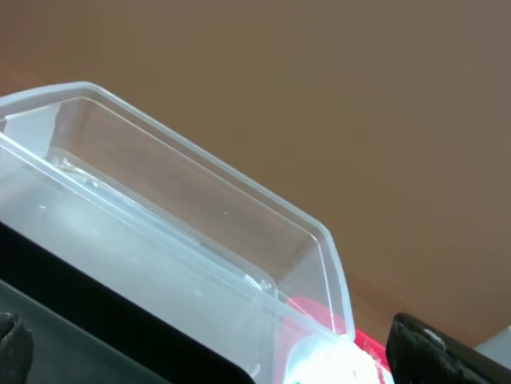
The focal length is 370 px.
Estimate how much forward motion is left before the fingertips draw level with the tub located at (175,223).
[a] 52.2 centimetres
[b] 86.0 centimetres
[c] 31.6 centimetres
[c] 31.6 centimetres
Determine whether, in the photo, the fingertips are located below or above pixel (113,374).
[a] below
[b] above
[b] above
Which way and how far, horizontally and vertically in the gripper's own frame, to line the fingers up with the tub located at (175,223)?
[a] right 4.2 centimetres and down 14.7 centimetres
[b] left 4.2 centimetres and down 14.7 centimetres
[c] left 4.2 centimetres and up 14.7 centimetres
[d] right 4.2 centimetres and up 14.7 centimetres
[b] left 4.2 centimetres and down 14.7 centimetres
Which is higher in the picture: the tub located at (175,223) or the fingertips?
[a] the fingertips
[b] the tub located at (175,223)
[b] the tub located at (175,223)
